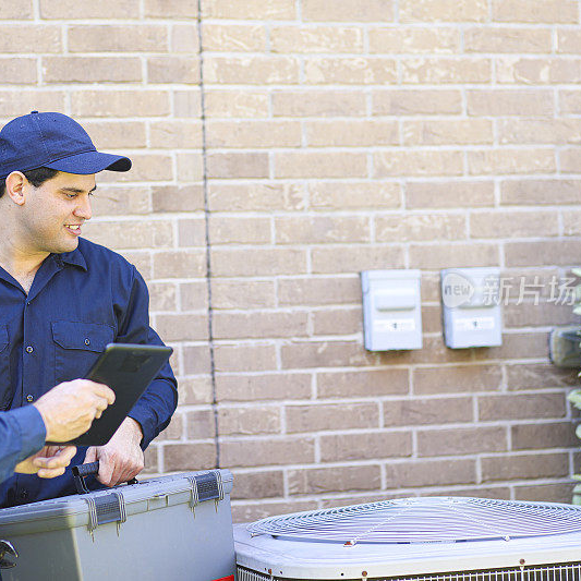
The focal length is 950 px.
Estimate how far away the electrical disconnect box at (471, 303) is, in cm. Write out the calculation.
Endpoints: (471, 268), (471, 348)
True span: about 29.1 cm
Span in pixels = 348 - 268 = 80 px
Distance from the camera = focal length * true span / span in pixels = 950 * 29.1 / 80 = 345.6 cm
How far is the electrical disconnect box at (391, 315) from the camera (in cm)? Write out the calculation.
Endpoints: (391, 269), (391, 350)
True span: about 28.9 cm
Span in pixels = 350 - 269 = 81 px
Distance from the camera = focal length * true span / span in pixels = 950 * 28.9 / 81 = 339.0 cm
